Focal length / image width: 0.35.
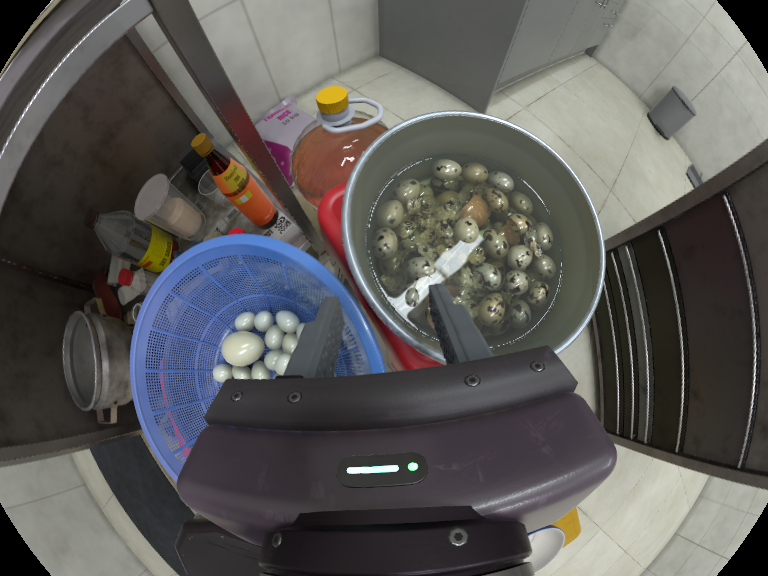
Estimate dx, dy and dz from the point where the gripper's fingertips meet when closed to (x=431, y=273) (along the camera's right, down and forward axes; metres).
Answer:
(0.042, -0.023, 0.074)

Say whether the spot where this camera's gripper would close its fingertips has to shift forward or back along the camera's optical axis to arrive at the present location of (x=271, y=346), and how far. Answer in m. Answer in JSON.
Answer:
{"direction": "forward", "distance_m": 0.112}

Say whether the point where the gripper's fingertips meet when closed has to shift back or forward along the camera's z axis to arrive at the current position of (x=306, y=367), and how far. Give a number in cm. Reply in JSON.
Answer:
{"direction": "back", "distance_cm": 6.4}

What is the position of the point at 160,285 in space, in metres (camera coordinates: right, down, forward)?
(-0.231, -0.003, 0.206)

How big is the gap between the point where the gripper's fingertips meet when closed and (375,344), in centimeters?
4.5

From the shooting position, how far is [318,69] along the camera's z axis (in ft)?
2.556

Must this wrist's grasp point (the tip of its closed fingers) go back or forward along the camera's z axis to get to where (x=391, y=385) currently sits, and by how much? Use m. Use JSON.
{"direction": "back", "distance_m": 0.093}

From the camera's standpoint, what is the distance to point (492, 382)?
6.5 cm

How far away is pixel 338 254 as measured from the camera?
0.977 feet

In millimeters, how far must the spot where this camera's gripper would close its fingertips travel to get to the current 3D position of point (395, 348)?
125

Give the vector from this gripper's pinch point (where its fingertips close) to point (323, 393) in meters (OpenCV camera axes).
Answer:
(-0.018, 0.020, -0.094)

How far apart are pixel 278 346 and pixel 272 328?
2.2cm

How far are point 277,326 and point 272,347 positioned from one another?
2.5 centimetres

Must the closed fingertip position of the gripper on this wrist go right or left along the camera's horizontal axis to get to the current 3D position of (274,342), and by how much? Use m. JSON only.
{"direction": "left", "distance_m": 0.123}

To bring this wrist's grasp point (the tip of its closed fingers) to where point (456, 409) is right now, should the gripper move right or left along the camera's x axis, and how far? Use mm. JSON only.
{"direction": "right", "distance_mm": 17}

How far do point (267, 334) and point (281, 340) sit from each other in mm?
18

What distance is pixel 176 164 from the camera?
2.049ft

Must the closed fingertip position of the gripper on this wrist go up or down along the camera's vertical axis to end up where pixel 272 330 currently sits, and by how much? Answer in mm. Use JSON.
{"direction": "down", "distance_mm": 38}

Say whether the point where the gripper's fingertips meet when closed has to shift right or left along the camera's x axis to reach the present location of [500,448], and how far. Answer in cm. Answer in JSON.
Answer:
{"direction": "right", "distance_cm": 2.4}

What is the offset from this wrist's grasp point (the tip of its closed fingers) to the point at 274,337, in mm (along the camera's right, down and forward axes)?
(-123, 45, 112)
